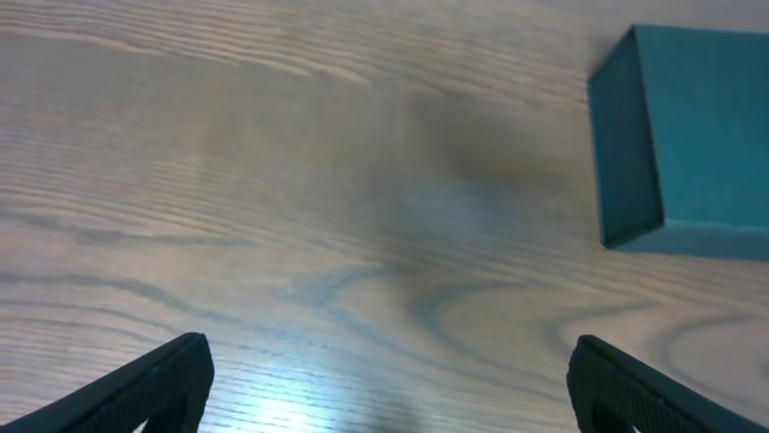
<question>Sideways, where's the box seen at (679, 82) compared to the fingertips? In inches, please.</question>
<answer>right 9.2 in</answer>
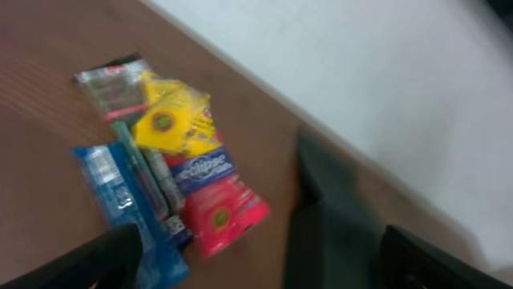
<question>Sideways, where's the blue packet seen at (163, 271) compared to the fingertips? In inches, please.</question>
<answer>left 3.8 in</answer>
